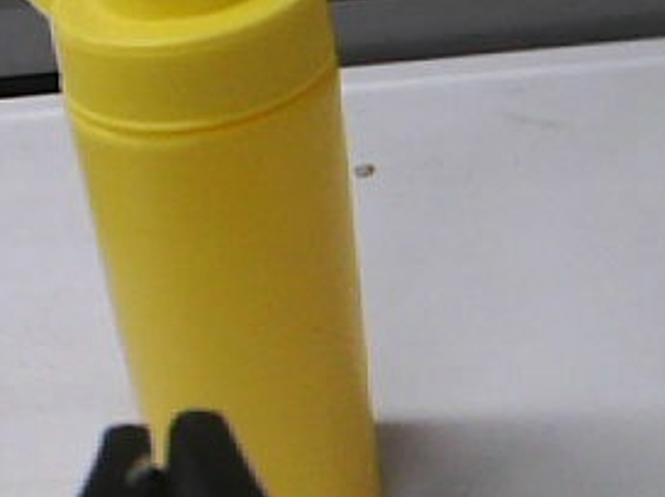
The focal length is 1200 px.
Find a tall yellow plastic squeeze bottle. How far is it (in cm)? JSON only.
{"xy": [196, 28], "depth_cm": 24.8}
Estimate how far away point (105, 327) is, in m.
0.435
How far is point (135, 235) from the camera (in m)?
0.278
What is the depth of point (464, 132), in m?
0.505
